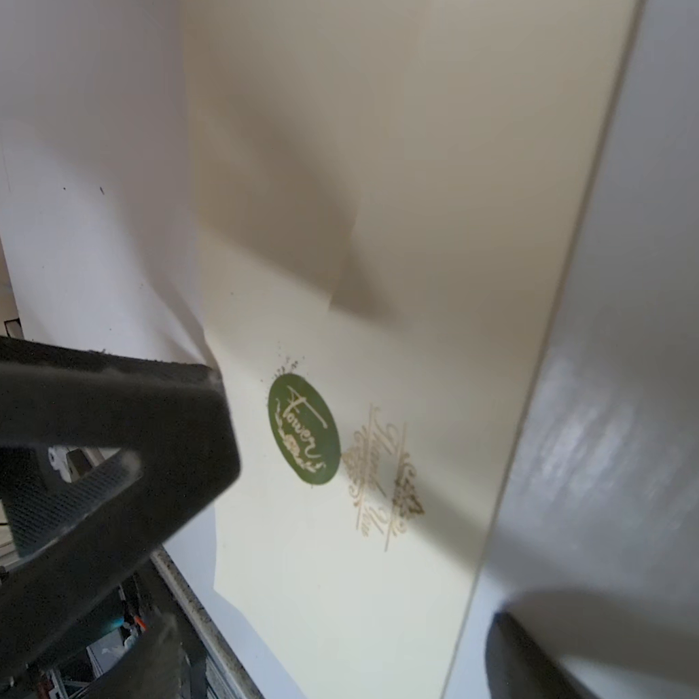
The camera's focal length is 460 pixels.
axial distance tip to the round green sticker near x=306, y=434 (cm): 4.8
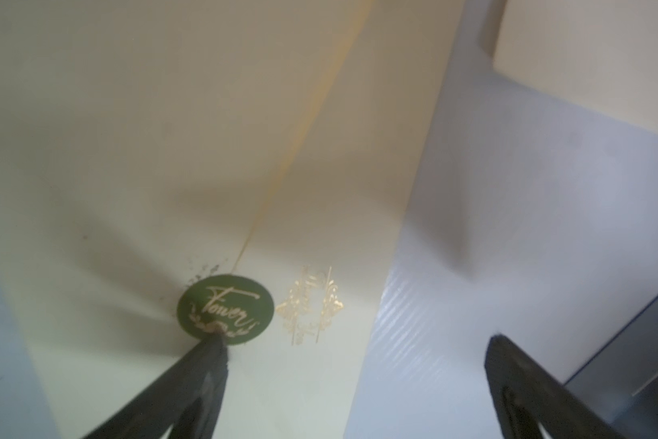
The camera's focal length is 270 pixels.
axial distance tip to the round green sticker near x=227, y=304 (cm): 0.5
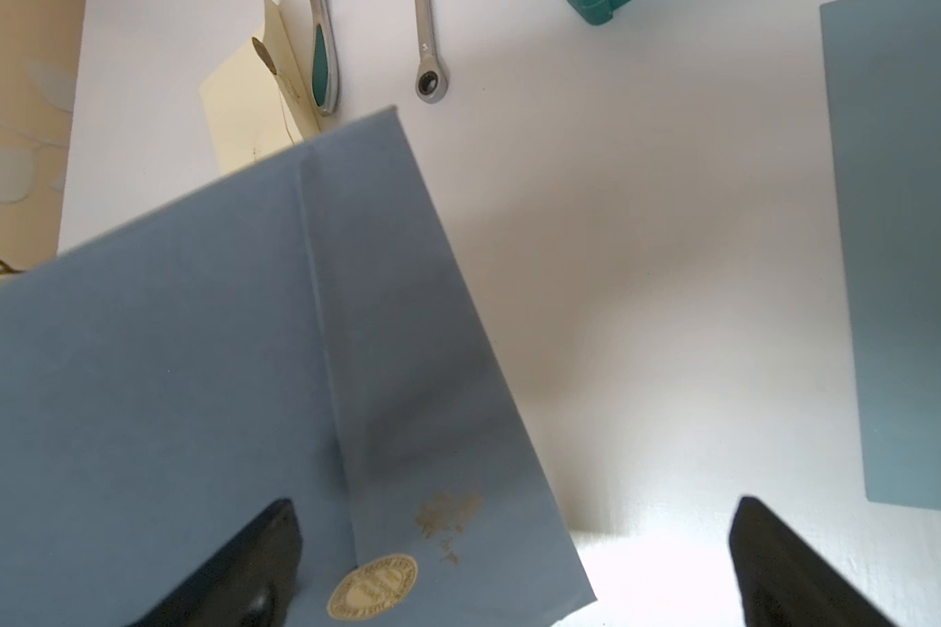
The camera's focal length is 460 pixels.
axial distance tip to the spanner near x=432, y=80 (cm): 28.9
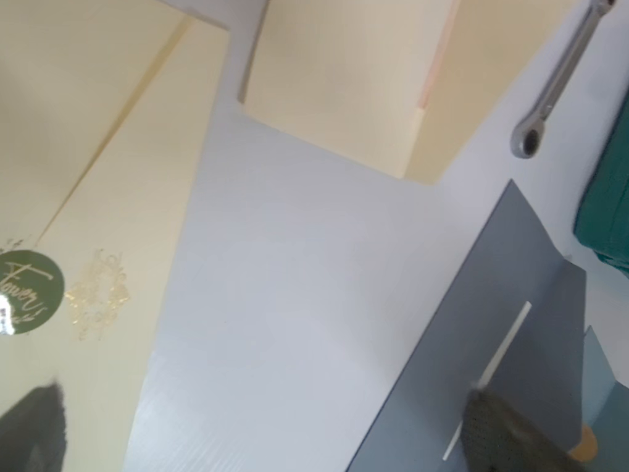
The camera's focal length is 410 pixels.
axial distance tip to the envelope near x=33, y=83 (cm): 8.2
